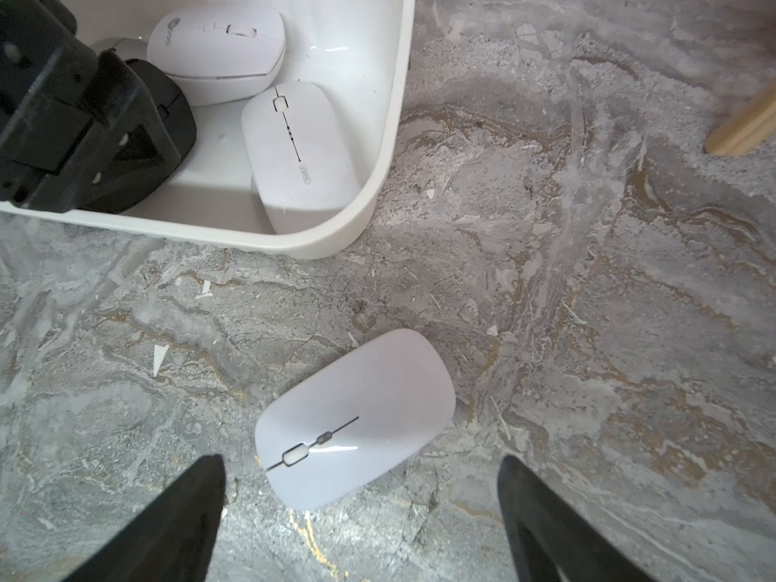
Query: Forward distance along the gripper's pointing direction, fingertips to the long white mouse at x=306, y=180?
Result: 12.6 centimetres.
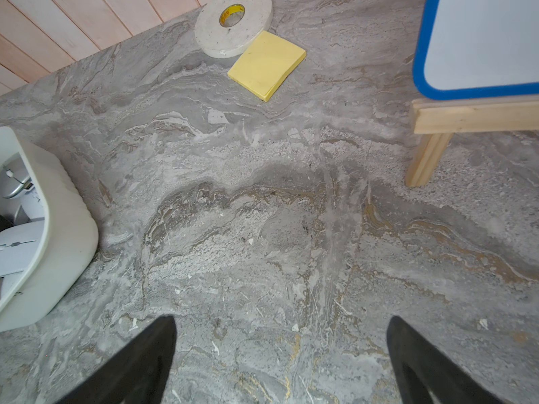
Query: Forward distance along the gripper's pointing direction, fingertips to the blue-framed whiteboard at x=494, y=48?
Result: 7.8 centimetres.
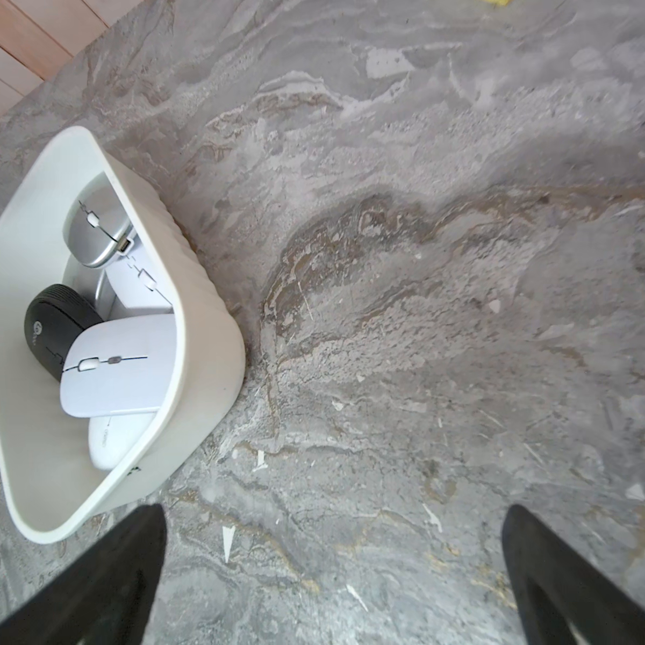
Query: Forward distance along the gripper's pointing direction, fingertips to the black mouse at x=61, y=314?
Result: 17.5 centimetres.
